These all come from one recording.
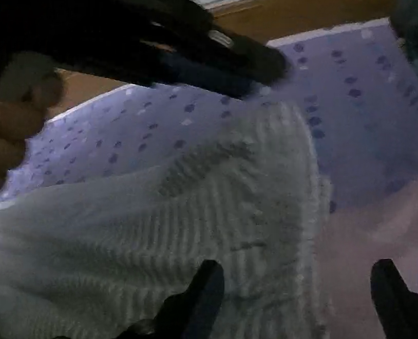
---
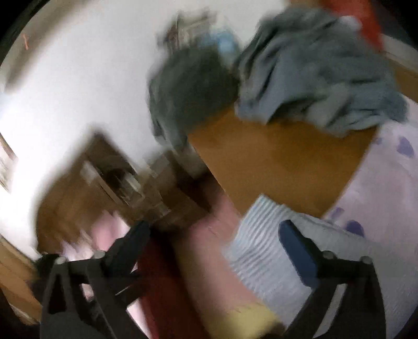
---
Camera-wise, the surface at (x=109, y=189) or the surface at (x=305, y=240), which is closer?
The surface at (x=305, y=240)
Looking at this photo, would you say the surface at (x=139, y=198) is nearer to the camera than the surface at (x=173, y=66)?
No
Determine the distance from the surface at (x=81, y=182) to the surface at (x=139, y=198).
Roughly 0.521 m
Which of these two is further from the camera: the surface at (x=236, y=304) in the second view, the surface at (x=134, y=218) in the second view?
The surface at (x=134, y=218) in the second view
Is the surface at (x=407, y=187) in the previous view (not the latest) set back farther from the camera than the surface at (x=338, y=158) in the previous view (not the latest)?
No
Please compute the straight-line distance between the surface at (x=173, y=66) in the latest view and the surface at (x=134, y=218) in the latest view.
Roughly 0.882 m
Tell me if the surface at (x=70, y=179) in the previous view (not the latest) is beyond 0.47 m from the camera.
No
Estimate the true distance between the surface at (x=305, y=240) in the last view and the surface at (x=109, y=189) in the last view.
Roughly 1.162 m
